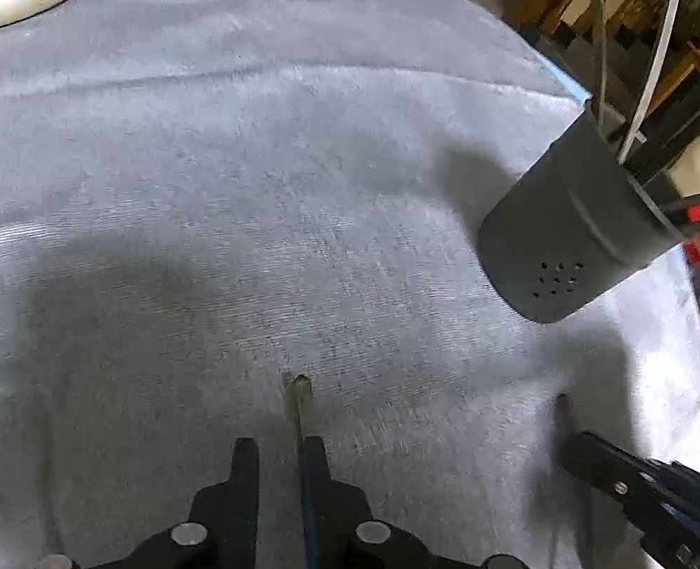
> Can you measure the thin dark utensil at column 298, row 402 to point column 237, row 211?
approx. 8.6 centimetres
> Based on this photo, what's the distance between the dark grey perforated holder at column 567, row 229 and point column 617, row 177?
approx. 3.6 centimetres
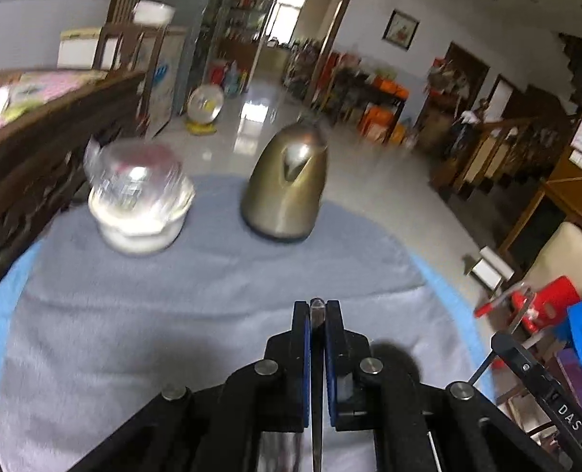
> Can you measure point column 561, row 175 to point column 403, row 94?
approx. 258.7 centimetres
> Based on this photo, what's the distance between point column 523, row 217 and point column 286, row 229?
approx. 209.7 centimetres
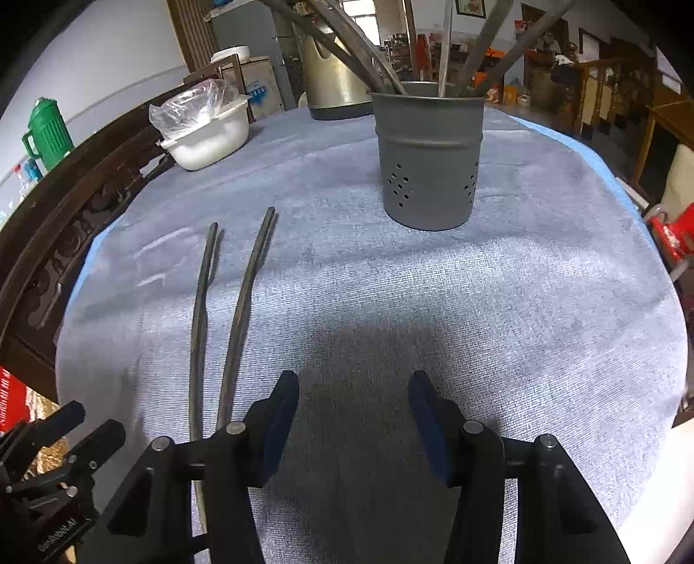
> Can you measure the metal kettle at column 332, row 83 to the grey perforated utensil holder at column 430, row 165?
approx. 36.3 centimetres
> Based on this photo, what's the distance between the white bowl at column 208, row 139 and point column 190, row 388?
approx. 40.3 centimetres
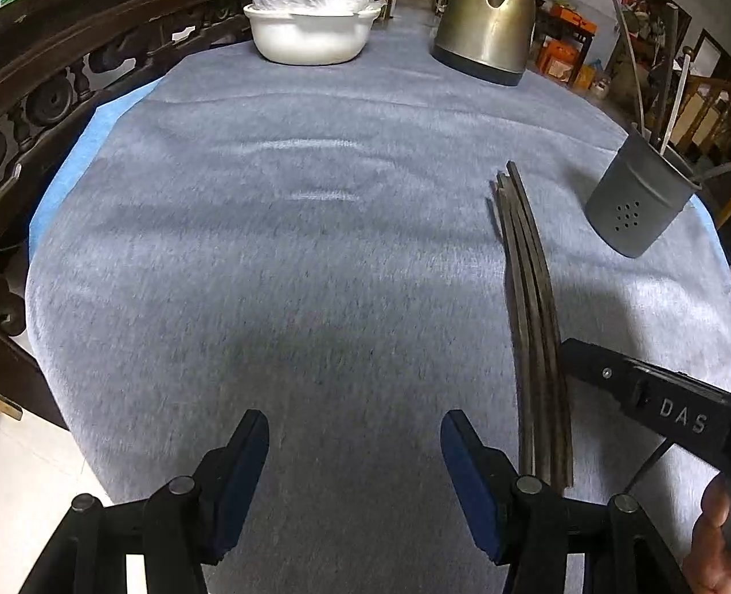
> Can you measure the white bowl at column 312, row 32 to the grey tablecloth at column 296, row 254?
approx. 32.3 centimetres
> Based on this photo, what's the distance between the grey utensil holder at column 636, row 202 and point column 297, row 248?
approx. 26.4 centimetres
